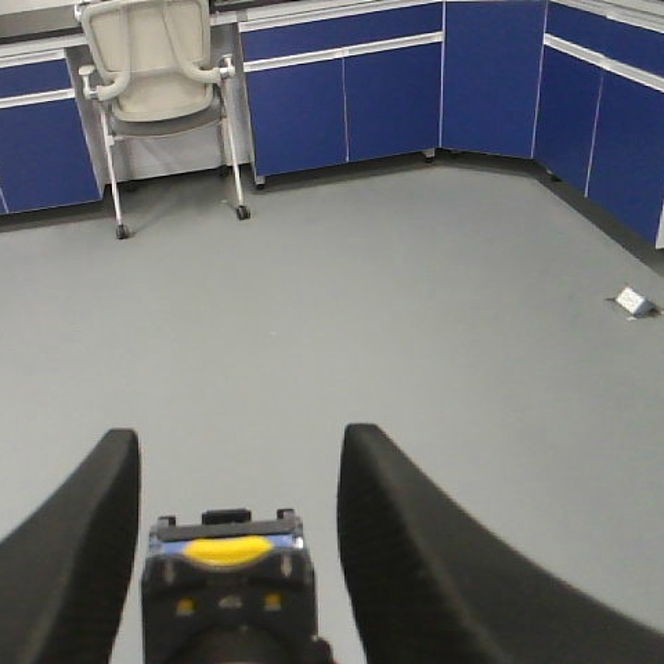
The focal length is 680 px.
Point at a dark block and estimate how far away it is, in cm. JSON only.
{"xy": [227, 574], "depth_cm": 11.3}
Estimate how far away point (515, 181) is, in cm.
266.8
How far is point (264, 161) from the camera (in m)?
2.876
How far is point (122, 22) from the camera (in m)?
2.333
